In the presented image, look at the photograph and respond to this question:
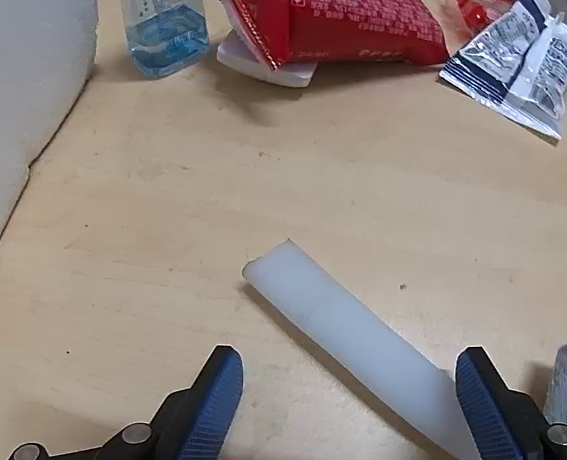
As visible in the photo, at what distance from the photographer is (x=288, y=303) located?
0.129 m

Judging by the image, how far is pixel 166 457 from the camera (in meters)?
0.074

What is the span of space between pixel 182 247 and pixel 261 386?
2.35 inches

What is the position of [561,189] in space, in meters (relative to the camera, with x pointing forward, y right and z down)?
(0.165, 0.135, -0.022)

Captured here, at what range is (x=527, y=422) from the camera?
0.069m

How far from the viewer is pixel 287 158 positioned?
0.173 metres

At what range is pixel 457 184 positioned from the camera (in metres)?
0.165

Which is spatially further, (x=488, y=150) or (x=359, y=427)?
(x=488, y=150)

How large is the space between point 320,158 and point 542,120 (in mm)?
130

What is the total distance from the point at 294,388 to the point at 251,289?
0.123ft

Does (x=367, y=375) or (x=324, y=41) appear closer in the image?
(x=367, y=375)

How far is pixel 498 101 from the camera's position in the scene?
0.192 metres

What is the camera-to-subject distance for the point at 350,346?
121mm

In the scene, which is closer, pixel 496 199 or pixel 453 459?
pixel 453 459

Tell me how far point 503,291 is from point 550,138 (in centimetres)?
10.7

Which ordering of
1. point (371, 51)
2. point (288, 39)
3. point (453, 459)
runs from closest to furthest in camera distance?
1. point (453, 459)
2. point (288, 39)
3. point (371, 51)

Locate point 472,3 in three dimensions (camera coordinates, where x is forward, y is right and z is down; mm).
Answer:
(222, 121, -157)

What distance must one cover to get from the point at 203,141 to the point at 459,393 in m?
0.145

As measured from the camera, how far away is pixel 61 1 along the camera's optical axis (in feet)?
0.502

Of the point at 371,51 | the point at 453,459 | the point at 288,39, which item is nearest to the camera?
the point at 453,459

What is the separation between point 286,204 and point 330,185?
0.80 inches

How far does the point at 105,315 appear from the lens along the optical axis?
136 mm

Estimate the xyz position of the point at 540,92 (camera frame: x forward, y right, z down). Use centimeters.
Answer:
(18.6, 14.2, -8.1)
